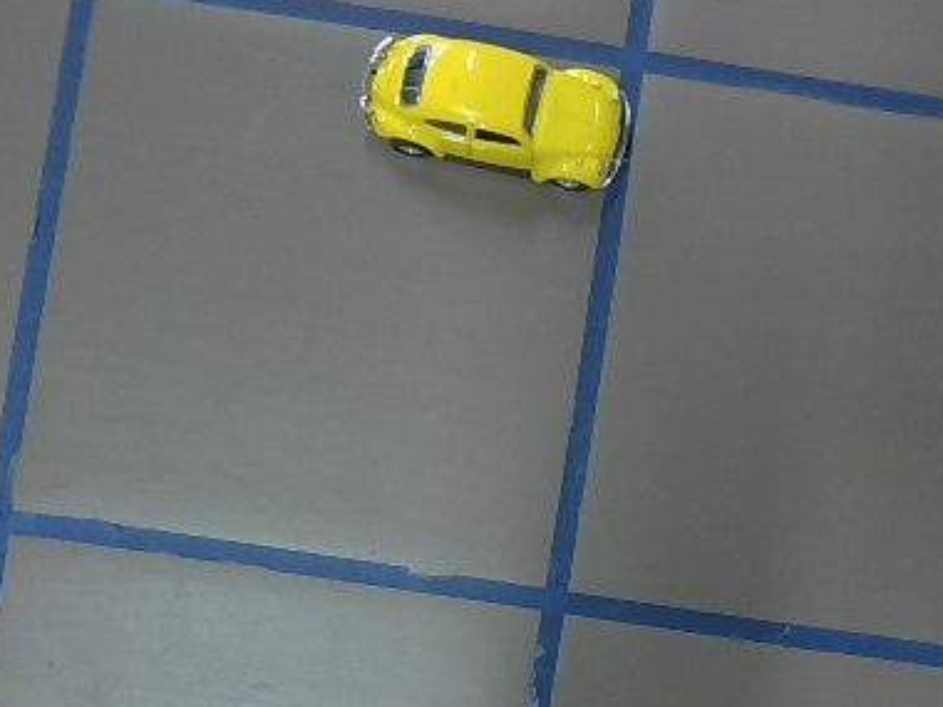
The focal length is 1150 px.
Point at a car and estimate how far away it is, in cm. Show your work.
Position in the image: (447, 100)
Edges: (362, 81), (629, 138)
Size in pixels = √((629 - 362)² + (138 - 81)²) = 273 px
True size ≈ 11.4 cm
Depth = focal length · true size / size in pixels = 1150 · 11.4 / 273 = 48.0 cm
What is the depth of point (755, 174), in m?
0.505
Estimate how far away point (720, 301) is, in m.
0.503
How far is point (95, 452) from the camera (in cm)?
49.5
